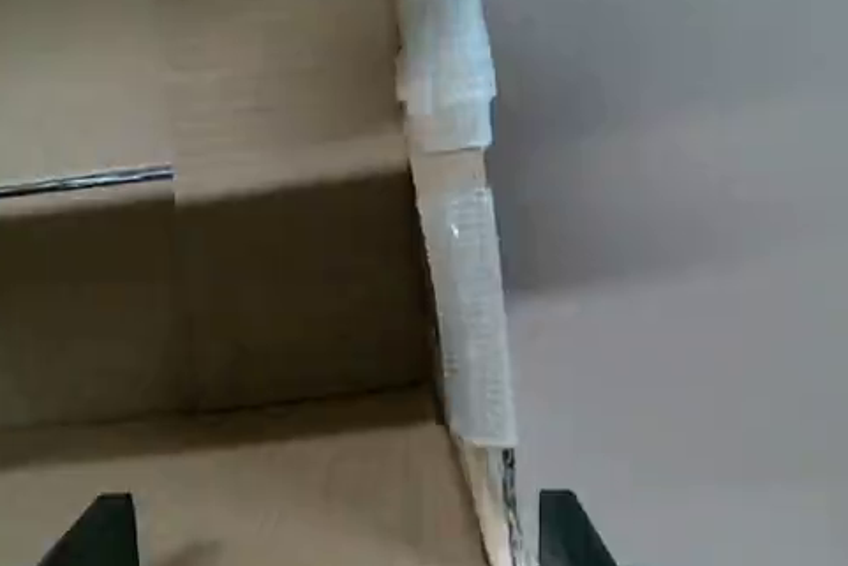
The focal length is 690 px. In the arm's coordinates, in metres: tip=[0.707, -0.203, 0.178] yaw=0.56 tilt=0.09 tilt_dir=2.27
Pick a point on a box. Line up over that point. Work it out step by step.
Box: pixel (157, 228)
Spot straight below the gripper: (368, 370)
Offset right in the picture ≈ -0.097 m
Offset up in the picture ≈ 0.066 m
Picture right, in the arm's axes = (cos(yaw), sin(yaw)) = (cos(0.56), sin(0.56)) = (0.847, 0.531)
Picture up, in the arm's axes = (-sin(yaw), cos(yaw)) = (-0.531, 0.847)
Move = offset right * picture right + offset up * picture up = -0.097 * (0.847, 0.531) + 0.066 * (-0.531, 0.847) = (-0.117, 0.004) m
Goal = tip + move = (0.707, -0.203) + (-0.117, 0.004) = (0.590, -0.199) m
Length of the move = sqrt((-0.117)^2 + 0.004^2) = 0.117 m
Lined up to begin with (within 0.02 m)? 0.117 >= 0.02, so no
